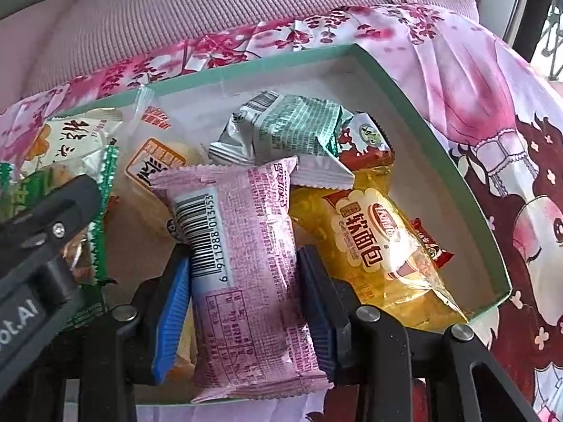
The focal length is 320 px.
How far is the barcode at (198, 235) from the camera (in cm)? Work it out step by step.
True size ≈ 2.9 cm
Endpoints: (191, 197), (207, 275)
Apparent size = sqrt((207 - 191)^2 + (275 - 197)^2) = 80 px
Depth = focal length * true size / apparent size = 320 * 2.9 / 80 = 11.6 cm
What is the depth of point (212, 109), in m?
0.264
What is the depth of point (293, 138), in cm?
15.1
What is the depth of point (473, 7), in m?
0.417
